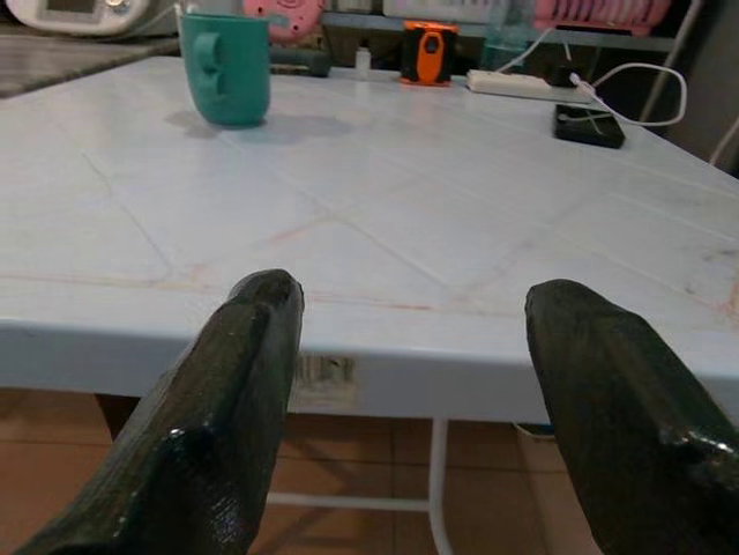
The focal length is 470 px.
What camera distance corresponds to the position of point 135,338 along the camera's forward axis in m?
0.200

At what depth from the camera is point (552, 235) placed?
1.008 feet

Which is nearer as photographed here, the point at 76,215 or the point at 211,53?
the point at 76,215

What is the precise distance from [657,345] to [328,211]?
0.853 feet

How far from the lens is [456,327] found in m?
0.216

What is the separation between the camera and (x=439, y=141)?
0.474 metres

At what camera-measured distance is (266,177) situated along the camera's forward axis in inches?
14.10

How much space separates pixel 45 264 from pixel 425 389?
20.0 cm

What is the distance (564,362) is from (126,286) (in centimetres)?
20.8

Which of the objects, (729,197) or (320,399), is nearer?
(320,399)

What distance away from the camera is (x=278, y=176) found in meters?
0.362

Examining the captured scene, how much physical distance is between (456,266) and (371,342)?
0.084 m

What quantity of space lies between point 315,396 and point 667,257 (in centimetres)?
23.9

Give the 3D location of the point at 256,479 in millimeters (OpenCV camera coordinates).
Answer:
(-16, 31, 68)

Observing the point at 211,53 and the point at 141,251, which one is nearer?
the point at 141,251

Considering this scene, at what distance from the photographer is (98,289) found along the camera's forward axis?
0.726 ft

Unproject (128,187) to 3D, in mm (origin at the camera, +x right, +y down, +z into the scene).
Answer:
(-166, -57, 323)

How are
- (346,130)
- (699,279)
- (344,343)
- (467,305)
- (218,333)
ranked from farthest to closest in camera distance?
(346,130)
(699,279)
(467,305)
(344,343)
(218,333)

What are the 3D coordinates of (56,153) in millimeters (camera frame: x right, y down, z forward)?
(-250, -94, 373)

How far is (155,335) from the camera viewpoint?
0.653 feet

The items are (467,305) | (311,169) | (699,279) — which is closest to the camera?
(467,305)

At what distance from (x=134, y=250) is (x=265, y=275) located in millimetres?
193

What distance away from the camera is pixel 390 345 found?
20.3 centimetres
